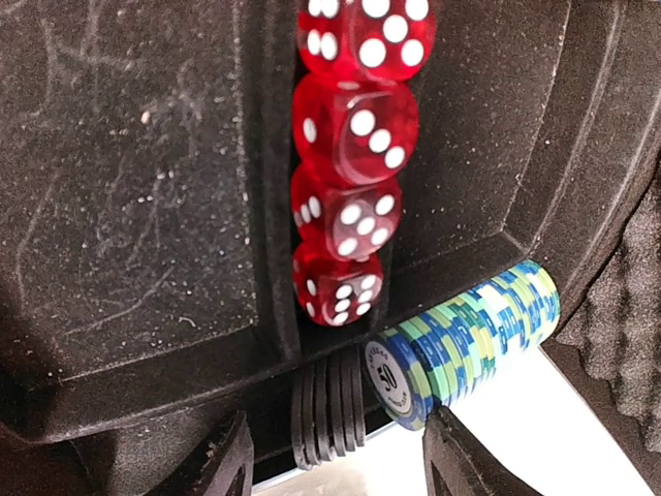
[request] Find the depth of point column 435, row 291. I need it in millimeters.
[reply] Approximately 101 mm.
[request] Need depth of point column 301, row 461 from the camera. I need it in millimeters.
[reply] Approximately 93 mm.
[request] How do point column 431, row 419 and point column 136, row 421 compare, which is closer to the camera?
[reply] Point column 136, row 421.
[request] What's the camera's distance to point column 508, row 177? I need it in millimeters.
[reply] Approximately 107 mm.
